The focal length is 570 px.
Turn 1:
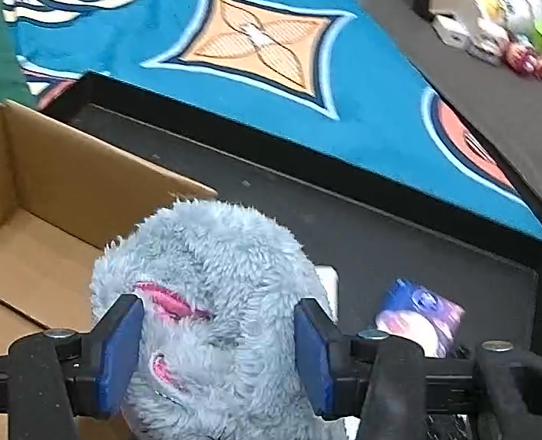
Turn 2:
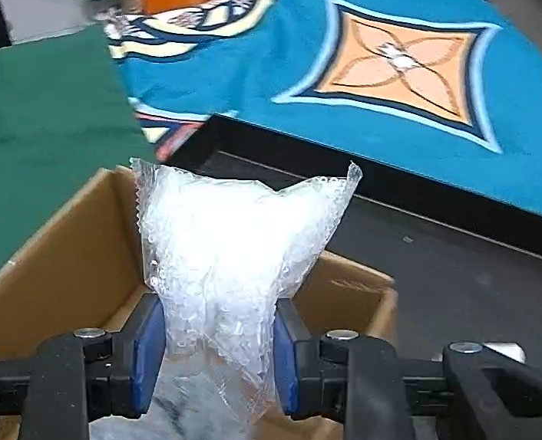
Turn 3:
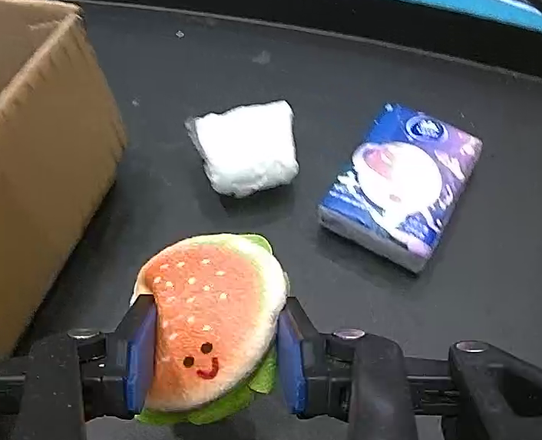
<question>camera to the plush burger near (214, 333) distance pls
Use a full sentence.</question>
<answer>From the look of it, the plush burger near (214, 333) is 128 mm from the camera.</answer>
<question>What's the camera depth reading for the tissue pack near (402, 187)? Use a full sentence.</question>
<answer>Looking through the camera, the tissue pack near (402, 187) is about 244 mm away.</answer>
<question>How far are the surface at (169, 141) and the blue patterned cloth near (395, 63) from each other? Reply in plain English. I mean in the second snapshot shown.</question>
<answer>Straight-line distance, the surface at (169, 141) to the blue patterned cloth near (395, 63): 220 mm.</answer>
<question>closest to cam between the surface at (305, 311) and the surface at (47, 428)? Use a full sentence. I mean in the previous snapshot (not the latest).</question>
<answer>Comparing how far the surface at (305, 311) and the surface at (47, 428) are from the camera, the nearer is the surface at (47, 428).</answer>
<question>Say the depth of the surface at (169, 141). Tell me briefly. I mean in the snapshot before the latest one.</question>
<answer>The surface at (169, 141) sits 445 mm from the camera.</answer>
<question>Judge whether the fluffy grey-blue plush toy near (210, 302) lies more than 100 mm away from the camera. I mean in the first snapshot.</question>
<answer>Yes.</answer>
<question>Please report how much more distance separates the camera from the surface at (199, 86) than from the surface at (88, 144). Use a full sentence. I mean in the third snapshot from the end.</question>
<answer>The surface at (199, 86) is more remote from the camera than the surface at (88, 144) by 210 mm.</answer>
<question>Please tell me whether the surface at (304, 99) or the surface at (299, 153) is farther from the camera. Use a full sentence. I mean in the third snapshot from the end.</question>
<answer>As for the surface at (304, 99) and the surface at (299, 153), the farther away is the surface at (304, 99).</answer>
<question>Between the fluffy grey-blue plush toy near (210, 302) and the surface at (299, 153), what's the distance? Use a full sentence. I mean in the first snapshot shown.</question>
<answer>The distance from the fluffy grey-blue plush toy near (210, 302) to the surface at (299, 153) is 307 mm.</answer>
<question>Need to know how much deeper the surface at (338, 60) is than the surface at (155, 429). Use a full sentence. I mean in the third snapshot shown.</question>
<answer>Behind the surface at (155, 429), at a greater camera distance, sits the surface at (338, 60), by 113 mm.</answer>
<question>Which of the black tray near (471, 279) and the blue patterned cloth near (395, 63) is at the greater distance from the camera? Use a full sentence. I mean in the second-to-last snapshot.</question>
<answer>Depth comparison of the black tray near (471, 279) and the blue patterned cloth near (395, 63): the farther is the blue patterned cloth.</answer>
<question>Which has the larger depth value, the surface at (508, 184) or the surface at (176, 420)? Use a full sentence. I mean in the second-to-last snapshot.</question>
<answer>Between the surface at (508, 184) and the surface at (176, 420), the one lying at greater depth is the surface at (508, 184).</answer>
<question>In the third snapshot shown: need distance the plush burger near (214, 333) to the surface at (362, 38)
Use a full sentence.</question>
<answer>In the real scene, the plush burger near (214, 333) and the surface at (362, 38) are separated by 250 mm, point to point.</answer>
